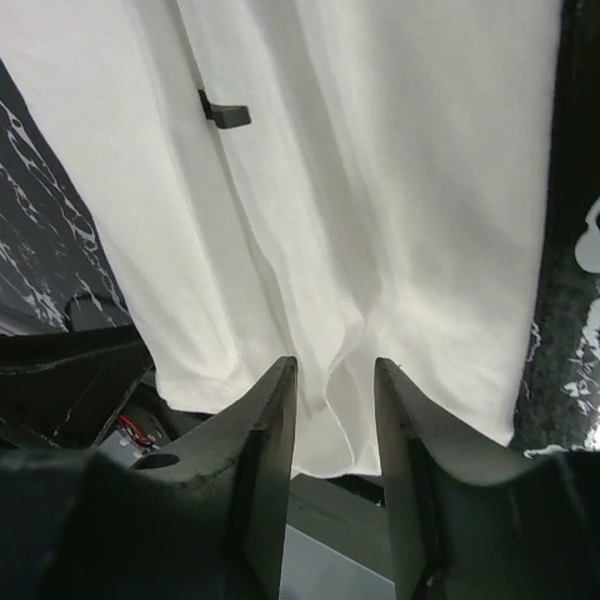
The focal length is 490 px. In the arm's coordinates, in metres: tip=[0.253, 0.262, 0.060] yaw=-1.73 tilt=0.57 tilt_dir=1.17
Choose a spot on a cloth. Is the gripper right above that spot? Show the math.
Cloth: pixel (353, 228)
Where the gripper would land: (399, 289)
Error right in the image ≈ -0.020 m
Error up in the image ≈ 0.019 m
Image right, in the arm's axes = (cos(yaw), sin(yaw)) = (cos(-1.73), sin(-1.73)) = (-0.159, -0.987)
Image up, in the arm's axes = (-sin(yaw), cos(yaw)) = (0.987, -0.159)
Move = error right × image right + error up × image up = -0.020 × (-0.159, -0.987) + 0.019 × (0.987, -0.159) = (0.022, 0.017) m
New position = tip + move = (0.253, 0.262) + (0.022, 0.017) = (0.275, 0.279) m
Length of the move = √(0.022² + 0.017²) = 0.028 m
Lined up (within 0.02 m)? 0.028 ≥ 0.02, so no
